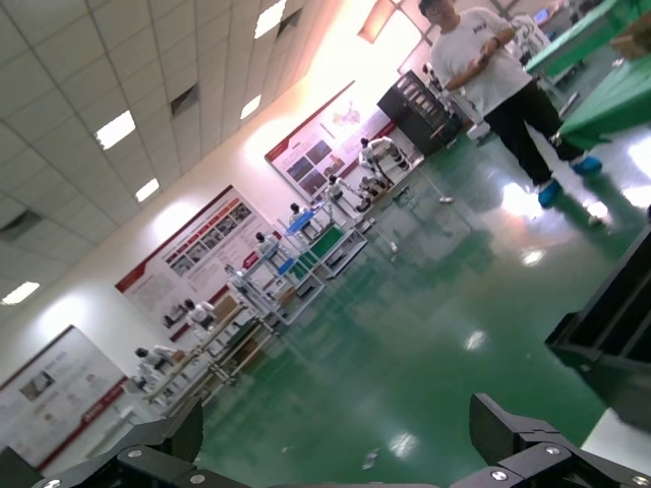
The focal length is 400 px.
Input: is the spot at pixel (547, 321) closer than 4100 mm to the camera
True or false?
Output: True
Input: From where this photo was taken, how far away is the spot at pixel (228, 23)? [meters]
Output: 4.646
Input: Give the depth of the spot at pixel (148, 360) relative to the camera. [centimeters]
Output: 623.5
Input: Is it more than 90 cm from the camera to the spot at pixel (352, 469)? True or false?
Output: True
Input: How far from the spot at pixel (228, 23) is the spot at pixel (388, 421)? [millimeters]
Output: 4539
